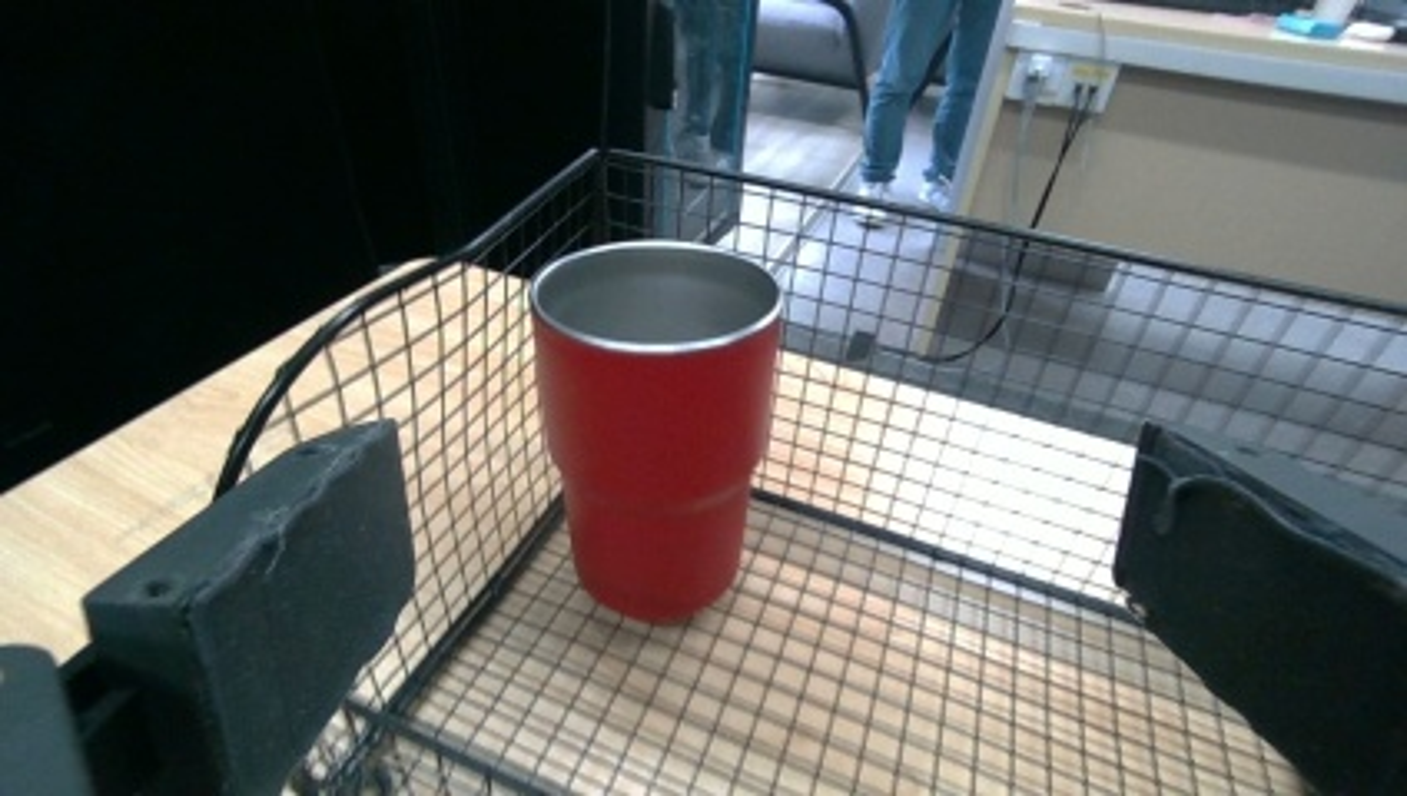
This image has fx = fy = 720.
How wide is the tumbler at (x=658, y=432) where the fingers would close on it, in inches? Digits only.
2.9

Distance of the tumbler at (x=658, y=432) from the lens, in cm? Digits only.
22.5

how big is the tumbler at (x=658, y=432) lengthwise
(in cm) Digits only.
14.8

